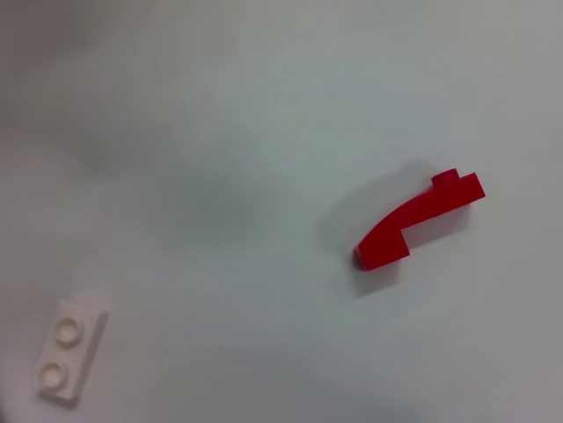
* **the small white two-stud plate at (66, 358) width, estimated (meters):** 0.017
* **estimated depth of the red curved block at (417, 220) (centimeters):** 18.4
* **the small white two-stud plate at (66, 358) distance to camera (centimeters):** 18.7
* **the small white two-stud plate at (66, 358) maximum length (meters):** 0.037
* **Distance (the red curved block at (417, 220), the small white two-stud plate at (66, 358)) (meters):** 0.130
